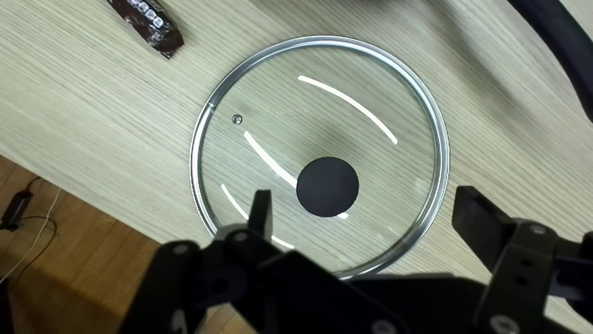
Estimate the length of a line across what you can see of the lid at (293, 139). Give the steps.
Real size ≈ 28.6 cm
Endpoints: (203, 109), (444, 191)
Size in pixels = √((444 - 203)² + (191 - 109)²) = 255 px
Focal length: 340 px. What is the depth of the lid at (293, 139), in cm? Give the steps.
Distance = focal length · real size / size in pixels = 340 · 28.6 / 255 = 38.1 cm
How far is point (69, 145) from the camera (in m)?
0.359
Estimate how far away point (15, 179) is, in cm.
113.6
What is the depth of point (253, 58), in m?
0.343
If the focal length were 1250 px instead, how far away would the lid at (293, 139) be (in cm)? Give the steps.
Distance = focal length · real size / size in pixels = 1250 · 28.6 / 255 = 140.2 cm
